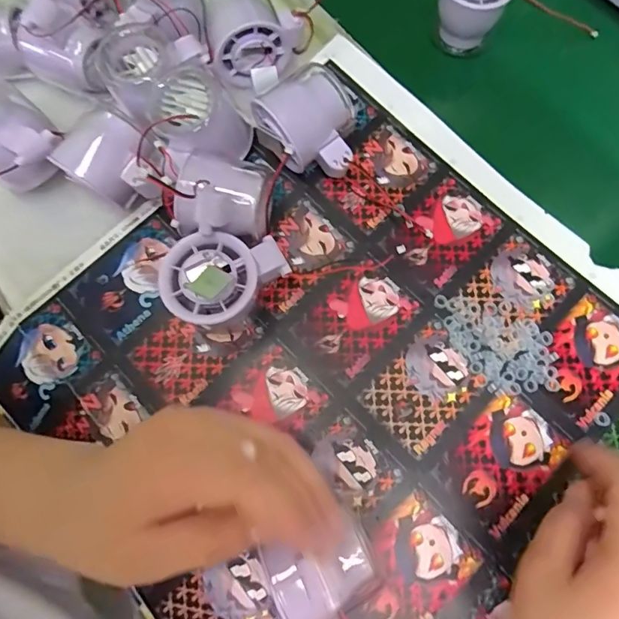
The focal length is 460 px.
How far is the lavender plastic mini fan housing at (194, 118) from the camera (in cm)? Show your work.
Edge pixels: (151, 128), (253, 128)
True span ≈ 7.3 cm
Span in pixels = 253 − 151 = 102 px
Distance from the camera = focal length × true span / span in pixels = 460 × 7.3 / 102 = 32.9 cm
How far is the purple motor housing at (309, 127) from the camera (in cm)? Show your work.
Edge pixels: (302, 67), (302, 173)
True span ≈ 7.8 cm
Span in pixels = 173 − 67 = 106 px
Distance from the camera = focal length × true span / span in pixels = 460 × 7.8 / 106 = 33.8 cm
